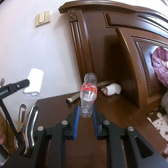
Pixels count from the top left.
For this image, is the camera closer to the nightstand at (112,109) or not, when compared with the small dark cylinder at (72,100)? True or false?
True
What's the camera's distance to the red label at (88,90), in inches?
It's roughly 5.3 in from the lens.
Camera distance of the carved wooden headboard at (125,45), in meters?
0.230 m, roughly.
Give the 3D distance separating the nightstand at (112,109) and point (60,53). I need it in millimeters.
About 329 mm apart.
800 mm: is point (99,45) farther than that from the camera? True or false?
False
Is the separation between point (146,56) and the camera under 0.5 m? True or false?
True
